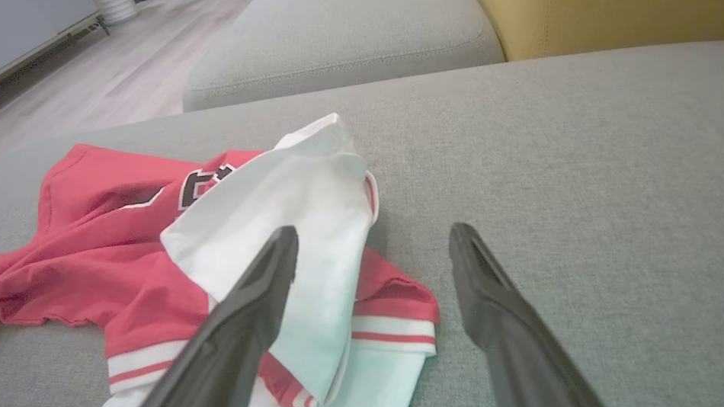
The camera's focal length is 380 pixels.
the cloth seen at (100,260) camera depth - 9.9 in.
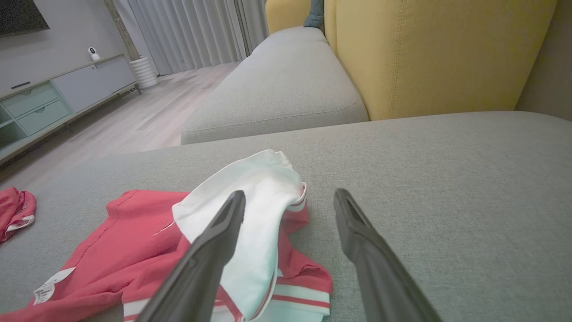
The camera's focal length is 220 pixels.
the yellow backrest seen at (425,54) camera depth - 16.8 in.
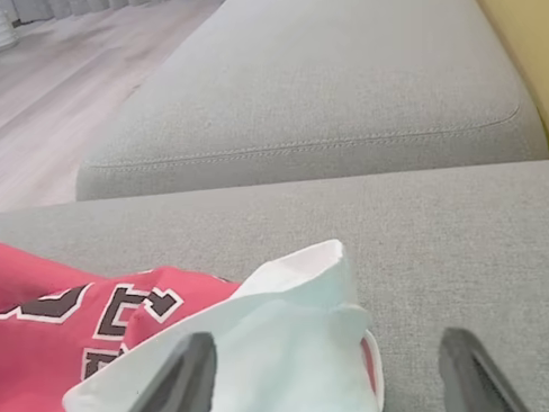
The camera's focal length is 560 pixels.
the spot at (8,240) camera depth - 18.3 in.
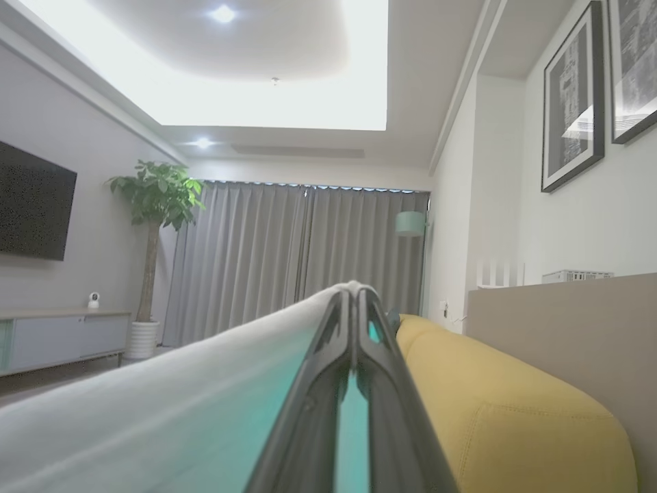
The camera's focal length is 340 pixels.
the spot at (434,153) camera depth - 140.6 in.
